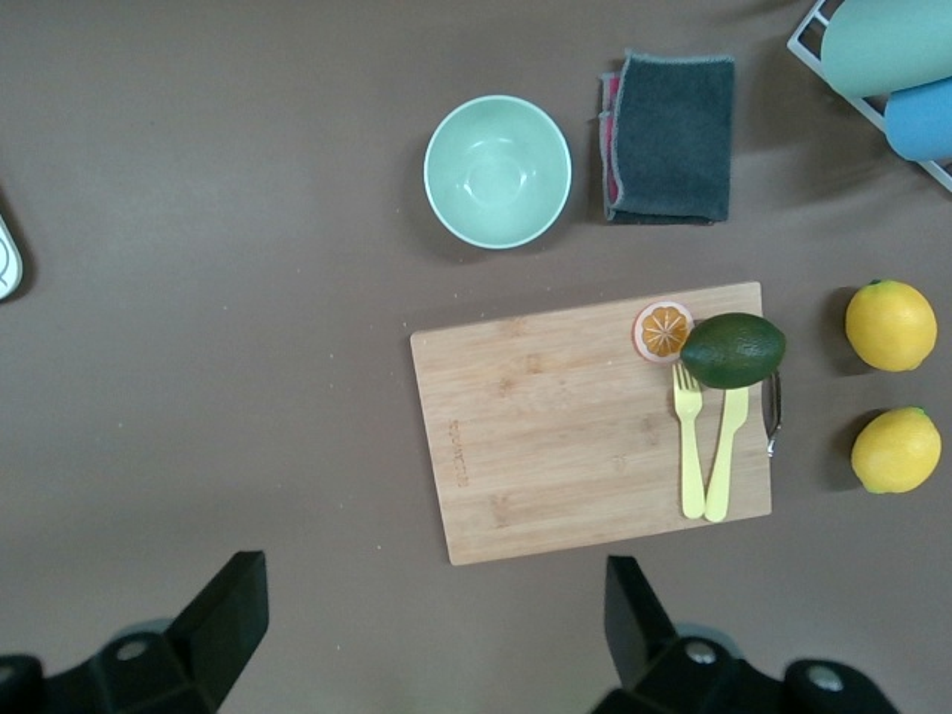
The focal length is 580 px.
The along-axis distance from the fingertips to the cutting board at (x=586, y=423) works out to 38 centimeters.
In this image, the cutting board sits on the gripper's right.
